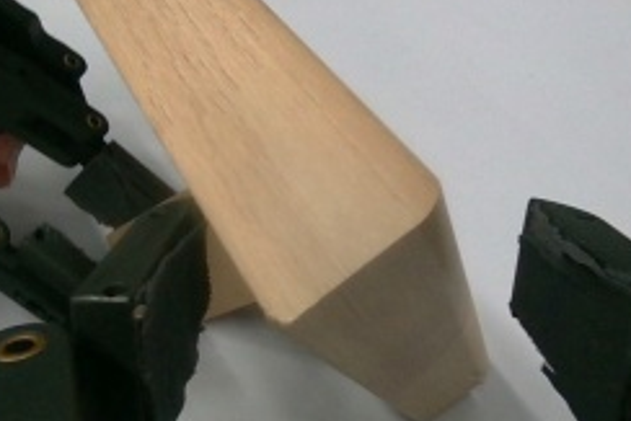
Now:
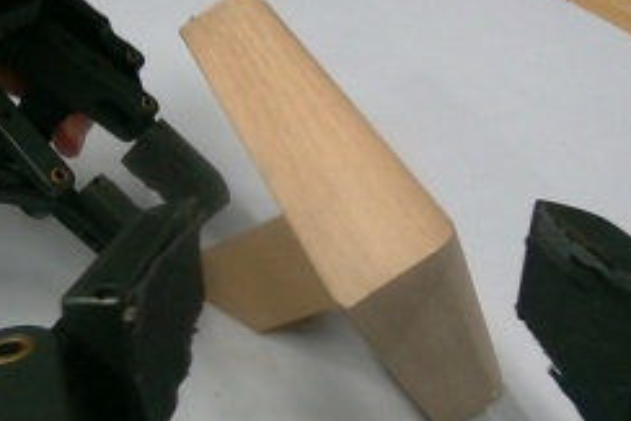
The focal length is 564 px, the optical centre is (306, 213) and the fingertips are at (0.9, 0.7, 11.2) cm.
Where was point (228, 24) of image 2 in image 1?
out of view
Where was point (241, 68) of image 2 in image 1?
out of view
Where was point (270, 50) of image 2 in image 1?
out of view
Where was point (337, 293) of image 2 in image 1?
[270, 306]
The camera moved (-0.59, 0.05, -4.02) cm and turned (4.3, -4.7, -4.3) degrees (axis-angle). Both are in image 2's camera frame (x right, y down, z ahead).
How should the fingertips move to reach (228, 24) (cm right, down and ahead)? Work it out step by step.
Same point in image 1: out of view, so can't triangulate
Depth ~ 17.4 cm
Right of the camera = (x - centre x) * depth / focal length = (228 - 306) * 17.4 / 564 = -2.4 cm
Down from the camera = (y - centre y) * depth / focal length = (24 - 213) * 17.4 / 564 = -5.8 cm
From the fingertips = (right, down, depth) - fingertips = (-2.4, -5.8, 17.4) - (0.9, 0.7, 11.2) = (-3.3, -6.5, 6.2) cm
If I closed now, would that point be between the fingertips? no
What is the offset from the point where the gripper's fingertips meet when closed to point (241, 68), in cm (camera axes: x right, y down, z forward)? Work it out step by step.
Same point in image 1: out of view, so can't triangulate
Depth ~ 16.0 cm
Right of the camera = (x - centre x) * depth / focal length = (241 - 306) * 16.0 / 564 = -1.8 cm
Down from the camera = (y - centre y) * depth / focal length = (68 - 213) * 16.0 / 564 = -4.1 cm
From the fingertips = (right, down, depth) - fingertips = (-1.8, -4.1, 16.0) - (0.9, 0.7, 11.2) = (-2.7, -4.8, 4.8) cm
If I closed now, would that point be between the fingertips? no
